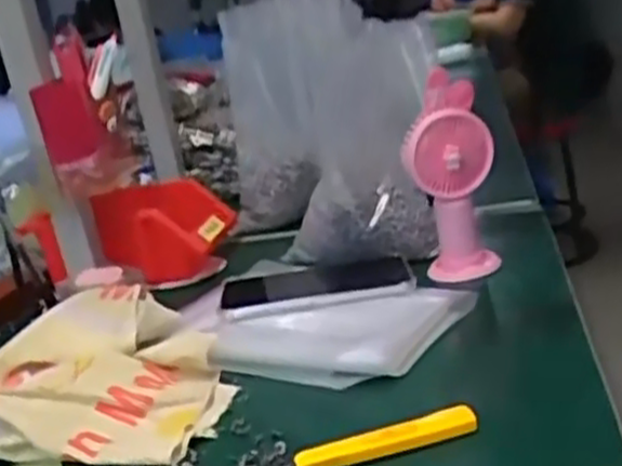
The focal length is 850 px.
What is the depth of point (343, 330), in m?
0.661
